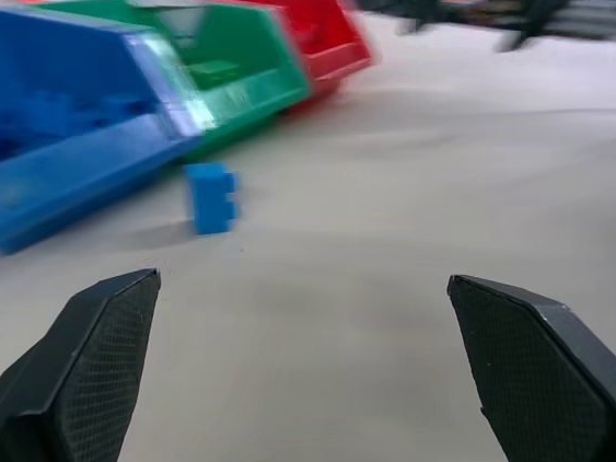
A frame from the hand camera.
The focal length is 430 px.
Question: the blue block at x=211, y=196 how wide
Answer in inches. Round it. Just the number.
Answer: 1

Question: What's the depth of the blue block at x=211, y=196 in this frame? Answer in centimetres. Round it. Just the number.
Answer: 21

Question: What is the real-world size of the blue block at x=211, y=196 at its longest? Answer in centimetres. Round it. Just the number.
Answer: 3

